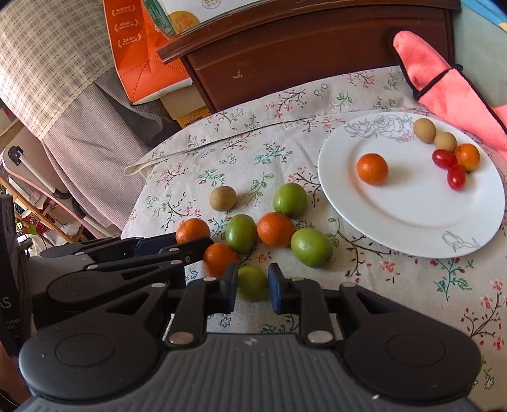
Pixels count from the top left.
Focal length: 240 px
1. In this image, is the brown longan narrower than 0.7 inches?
No.
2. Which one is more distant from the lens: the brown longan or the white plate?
The brown longan.
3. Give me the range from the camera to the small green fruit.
It's about 5.4 inches away.
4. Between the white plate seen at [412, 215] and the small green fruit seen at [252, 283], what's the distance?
Roughly 5.6 inches in a straight line.
